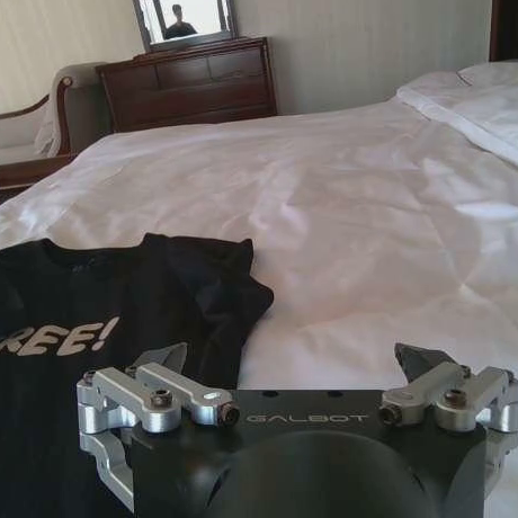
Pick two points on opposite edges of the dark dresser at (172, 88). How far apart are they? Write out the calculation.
Physical span ≈ 113.1 cm
Opposite edges: (107, 98), (271, 75)
Span in pixels = √((271 − 107)² + (98 − 75)²) = 166 px
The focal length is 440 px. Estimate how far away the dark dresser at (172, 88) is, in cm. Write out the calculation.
Depth = focal length × physical span / span in pixels = 440 × 113.1 / 166 = 299.8 cm
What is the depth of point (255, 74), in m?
2.870
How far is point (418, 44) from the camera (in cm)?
317.0
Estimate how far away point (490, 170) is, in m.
0.693
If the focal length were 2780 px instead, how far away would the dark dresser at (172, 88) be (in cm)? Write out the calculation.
Depth = focal length × physical span / span in pixels = 2780 × 113.1 / 166 = 1894.1 cm
